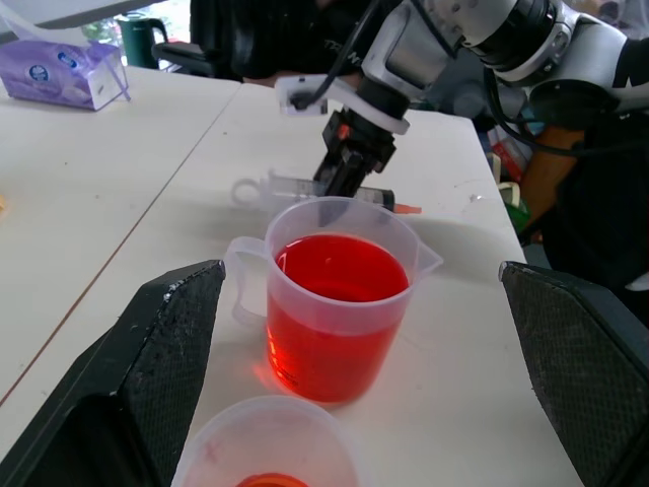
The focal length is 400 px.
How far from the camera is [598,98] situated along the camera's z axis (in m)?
0.30

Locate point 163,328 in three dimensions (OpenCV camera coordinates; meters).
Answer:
(-0.028, 0.014, 0.068)

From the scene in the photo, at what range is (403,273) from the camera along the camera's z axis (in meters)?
0.24

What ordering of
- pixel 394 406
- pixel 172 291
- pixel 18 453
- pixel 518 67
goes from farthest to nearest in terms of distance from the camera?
1. pixel 518 67
2. pixel 394 406
3. pixel 172 291
4. pixel 18 453

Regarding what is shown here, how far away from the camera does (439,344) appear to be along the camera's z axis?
296 millimetres

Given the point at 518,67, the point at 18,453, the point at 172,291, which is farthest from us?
the point at 518,67

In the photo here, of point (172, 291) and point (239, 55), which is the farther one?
point (239, 55)

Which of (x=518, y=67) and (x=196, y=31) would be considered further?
(x=196, y=31)

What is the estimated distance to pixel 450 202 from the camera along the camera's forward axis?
0.45 metres

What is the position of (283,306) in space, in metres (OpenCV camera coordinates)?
(-0.022, 0.032, 0.212)

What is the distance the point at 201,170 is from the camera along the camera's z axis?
44.2cm

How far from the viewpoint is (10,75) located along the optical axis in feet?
1.62

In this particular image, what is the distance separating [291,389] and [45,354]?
16.2 cm

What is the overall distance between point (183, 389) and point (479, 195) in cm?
46.0

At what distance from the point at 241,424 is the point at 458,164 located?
0.45 meters

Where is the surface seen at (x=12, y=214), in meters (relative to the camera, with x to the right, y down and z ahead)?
(-0.279, -0.028, 0.351)

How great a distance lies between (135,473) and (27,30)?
0.57m

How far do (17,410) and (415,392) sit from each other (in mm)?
239

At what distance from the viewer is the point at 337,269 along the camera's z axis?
26.3cm

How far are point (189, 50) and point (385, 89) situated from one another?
0.89 meters

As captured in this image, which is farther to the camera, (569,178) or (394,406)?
(569,178)

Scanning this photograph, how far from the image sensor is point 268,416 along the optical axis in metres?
0.17

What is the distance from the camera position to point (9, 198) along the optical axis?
0.37 meters
